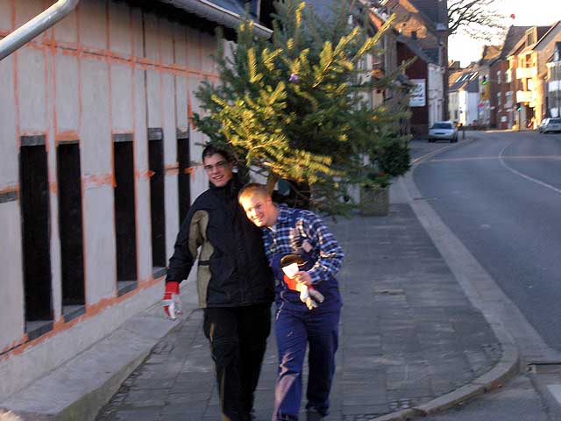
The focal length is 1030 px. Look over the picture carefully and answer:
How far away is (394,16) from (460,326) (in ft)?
11.5

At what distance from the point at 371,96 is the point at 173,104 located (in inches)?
206

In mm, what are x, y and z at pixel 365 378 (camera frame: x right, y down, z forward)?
(595, 1168, 7203)

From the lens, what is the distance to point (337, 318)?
227 inches

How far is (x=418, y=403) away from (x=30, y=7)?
3639mm

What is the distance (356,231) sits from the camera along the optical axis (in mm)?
17938

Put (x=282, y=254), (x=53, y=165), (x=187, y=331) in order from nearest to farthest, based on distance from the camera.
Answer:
(x=282, y=254)
(x=53, y=165)
(x=187, y=331)

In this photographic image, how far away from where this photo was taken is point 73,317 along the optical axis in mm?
7594

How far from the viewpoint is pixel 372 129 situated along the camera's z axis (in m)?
5.74

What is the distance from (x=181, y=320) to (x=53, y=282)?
255 centimetres

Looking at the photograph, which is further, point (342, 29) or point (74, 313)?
point (74, 313)

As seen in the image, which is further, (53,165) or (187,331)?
(187,331)

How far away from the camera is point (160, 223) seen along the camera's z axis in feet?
34.9

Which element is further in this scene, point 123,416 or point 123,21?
point 123,21

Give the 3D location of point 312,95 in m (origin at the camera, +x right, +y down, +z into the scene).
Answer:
(0.17, -0.62, 5.54)

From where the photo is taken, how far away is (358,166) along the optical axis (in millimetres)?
5848

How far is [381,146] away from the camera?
5828 mm

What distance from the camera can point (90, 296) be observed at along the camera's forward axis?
8.07m

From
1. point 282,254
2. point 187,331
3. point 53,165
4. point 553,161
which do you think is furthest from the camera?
point 553,161

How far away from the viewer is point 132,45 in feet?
30.9

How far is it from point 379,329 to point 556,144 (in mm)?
55315

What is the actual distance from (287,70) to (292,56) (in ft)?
0.31

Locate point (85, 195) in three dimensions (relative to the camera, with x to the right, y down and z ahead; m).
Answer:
(-1.51, -0.12, 8.02)
